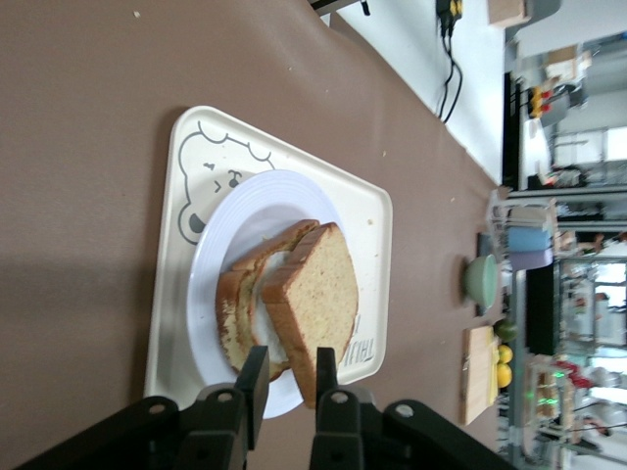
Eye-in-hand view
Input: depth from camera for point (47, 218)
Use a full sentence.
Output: The depth of point (47, 218) is 22.6 centimetres.
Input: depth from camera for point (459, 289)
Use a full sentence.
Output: The depth of point (459, 289) is 94.1 centimetres.
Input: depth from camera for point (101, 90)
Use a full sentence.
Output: The depth of point (101, 90) is 25.1 centimetres.
